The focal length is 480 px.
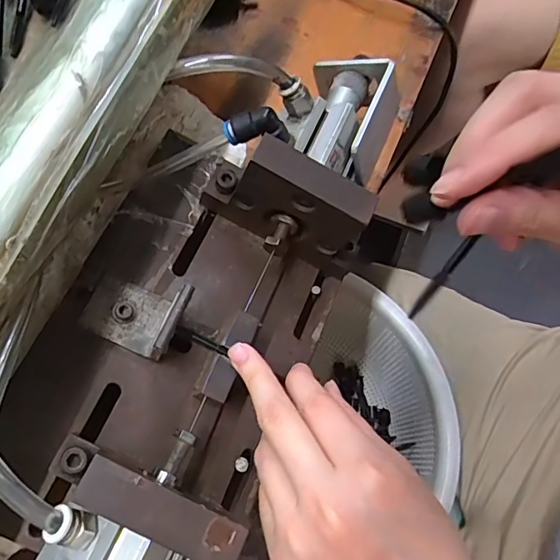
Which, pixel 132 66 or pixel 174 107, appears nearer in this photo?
pixel 132 66

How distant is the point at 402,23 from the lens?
0.455 m

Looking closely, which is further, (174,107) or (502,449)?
(502,449)

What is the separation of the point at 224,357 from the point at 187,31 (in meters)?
0.176

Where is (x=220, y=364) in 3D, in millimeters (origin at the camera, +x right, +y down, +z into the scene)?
(-33, 45, 251)

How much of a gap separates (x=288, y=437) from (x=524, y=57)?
650mm

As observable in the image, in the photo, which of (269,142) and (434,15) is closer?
(269,142)

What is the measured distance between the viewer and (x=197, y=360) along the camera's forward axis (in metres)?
0.277

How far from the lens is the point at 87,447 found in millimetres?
228

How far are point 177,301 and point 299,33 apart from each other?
322mm

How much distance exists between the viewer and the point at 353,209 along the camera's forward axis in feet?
0.836

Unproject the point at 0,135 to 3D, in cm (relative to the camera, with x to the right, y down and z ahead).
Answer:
(-11.9, -6.1, 19.7)

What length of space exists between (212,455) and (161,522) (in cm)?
8.0

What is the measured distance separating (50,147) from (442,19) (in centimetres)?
39.6

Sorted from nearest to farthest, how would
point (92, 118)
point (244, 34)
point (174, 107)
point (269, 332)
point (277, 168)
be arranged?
point (92, 118) → point (277, 168) → point (269, 332) → point (174, 107) → point (244, 34)

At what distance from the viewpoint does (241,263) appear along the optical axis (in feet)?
0.996

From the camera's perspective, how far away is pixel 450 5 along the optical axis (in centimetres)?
46.6

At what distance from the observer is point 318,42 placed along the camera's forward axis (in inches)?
17.03

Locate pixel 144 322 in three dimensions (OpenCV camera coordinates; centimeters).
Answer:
(-7.8, 2.5, 26.8)

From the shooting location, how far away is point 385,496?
0.594 ft

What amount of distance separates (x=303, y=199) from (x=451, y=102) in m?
0.525

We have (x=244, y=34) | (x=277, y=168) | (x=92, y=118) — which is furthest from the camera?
(x=244, y=34)

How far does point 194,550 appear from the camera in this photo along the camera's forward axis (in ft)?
0.612
